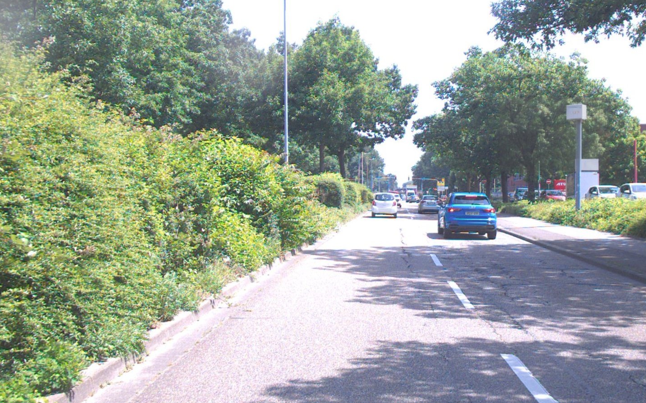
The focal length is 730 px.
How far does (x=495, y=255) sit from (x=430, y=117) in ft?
147

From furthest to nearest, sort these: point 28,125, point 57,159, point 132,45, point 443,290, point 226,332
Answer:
point 132,45 > point 443,290 > point 226,332 > point 57,159 > point 28,125

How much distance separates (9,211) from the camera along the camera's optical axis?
484 centimetres

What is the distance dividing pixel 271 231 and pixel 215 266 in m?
4.77

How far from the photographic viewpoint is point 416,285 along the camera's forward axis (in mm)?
12402

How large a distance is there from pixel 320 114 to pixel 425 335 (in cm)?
3954

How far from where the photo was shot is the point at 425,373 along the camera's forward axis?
20.6 ft

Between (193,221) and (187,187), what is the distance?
1.95ft

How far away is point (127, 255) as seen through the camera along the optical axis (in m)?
6.99

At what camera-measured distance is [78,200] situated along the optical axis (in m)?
5.94

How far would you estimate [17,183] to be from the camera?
4.97m

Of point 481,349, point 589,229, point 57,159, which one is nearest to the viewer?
point 57,159

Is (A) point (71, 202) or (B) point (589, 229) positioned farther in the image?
(B) point (589, 229)

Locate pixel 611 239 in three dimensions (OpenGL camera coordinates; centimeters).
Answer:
(858, -108, -2117)

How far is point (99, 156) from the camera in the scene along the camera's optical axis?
257 inches

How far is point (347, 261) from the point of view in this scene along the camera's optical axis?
16362 millimetres

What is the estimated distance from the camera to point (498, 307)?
10.0 metres

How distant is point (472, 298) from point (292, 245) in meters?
7.53

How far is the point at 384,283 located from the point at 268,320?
4065 millimetres

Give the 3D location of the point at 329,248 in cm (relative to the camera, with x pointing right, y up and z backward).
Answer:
(18, -124, -2031)

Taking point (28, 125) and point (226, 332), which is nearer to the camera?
point (28, 125)

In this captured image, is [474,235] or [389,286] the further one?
[474,235]

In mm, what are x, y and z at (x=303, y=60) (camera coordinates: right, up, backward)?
(-1334, 9115, -49295)
